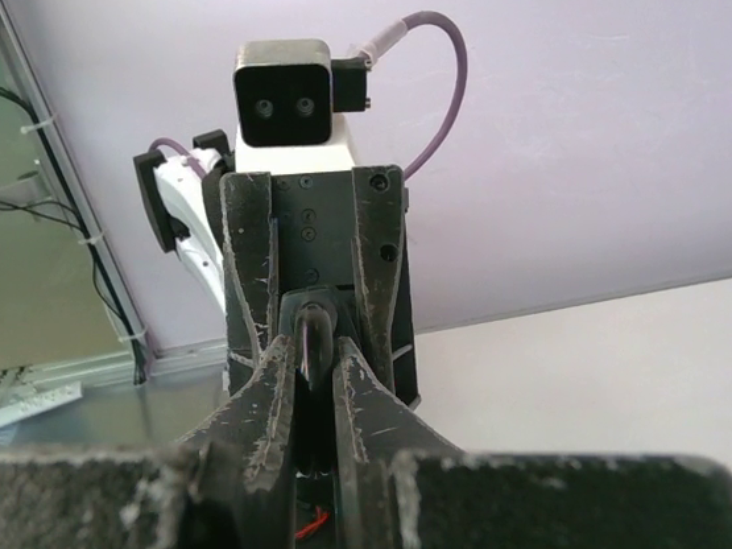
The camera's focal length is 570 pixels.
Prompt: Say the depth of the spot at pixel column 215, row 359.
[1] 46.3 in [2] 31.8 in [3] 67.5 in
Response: 2

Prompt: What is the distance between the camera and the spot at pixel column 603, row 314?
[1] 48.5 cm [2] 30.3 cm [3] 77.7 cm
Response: 3

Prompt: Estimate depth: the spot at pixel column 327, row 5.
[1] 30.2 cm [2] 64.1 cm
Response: 2

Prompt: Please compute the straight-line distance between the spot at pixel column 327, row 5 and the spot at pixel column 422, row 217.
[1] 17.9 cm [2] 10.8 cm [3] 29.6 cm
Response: 3

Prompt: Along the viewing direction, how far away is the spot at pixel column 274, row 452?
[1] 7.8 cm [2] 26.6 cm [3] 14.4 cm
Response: 1

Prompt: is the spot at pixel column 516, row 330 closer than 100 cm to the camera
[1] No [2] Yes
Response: 2

